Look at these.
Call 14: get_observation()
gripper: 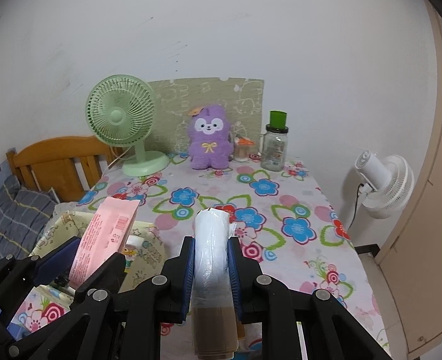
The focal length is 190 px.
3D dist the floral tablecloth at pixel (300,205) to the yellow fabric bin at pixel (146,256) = 38.0 centimeters
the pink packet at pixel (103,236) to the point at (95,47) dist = 78.1 centimeters
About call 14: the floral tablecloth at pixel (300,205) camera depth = 45.7 centimeters
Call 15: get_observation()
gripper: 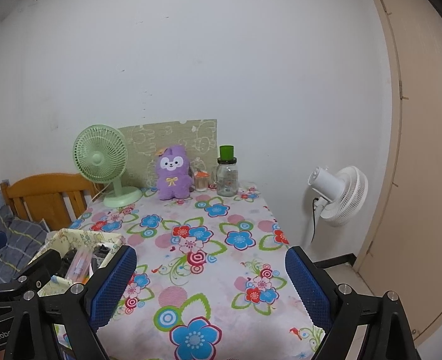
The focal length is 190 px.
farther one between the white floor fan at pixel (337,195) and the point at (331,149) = the point at (331,149)
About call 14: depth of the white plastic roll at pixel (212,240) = 11.4 centimeters
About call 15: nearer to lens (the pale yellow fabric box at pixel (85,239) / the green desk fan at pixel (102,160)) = the pale yellow fabric box
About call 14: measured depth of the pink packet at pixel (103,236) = 13.0 centimeters
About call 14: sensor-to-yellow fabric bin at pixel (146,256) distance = 22.2 centimeters
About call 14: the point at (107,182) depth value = 55.3 centimeters
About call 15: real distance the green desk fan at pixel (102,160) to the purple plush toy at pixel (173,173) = 26.8 centimeters
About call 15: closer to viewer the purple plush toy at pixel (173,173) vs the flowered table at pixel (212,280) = the flowered table
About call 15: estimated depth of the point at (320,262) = 115.3 centimeters
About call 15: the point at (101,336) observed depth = 20.4 centimeters
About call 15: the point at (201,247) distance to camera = 46.1 centimeters
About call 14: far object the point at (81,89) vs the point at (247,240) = the point at (81,89)
